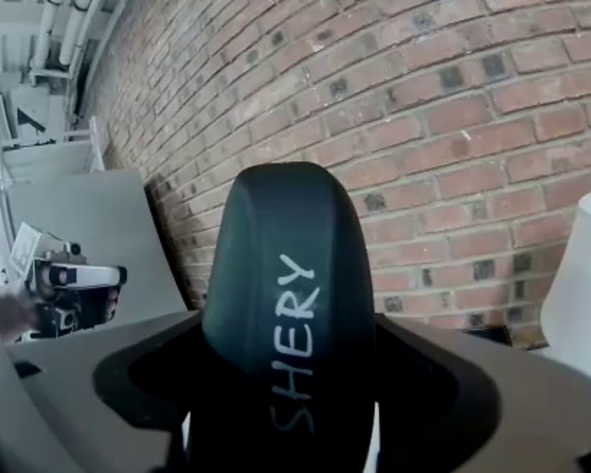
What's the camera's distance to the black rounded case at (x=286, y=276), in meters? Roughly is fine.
0.09

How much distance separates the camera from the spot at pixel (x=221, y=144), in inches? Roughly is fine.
22

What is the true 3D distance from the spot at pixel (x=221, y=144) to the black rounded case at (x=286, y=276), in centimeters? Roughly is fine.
59

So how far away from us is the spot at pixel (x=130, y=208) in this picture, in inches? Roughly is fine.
28

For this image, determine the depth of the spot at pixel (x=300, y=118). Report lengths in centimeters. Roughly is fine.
43

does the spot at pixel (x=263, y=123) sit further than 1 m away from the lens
No.

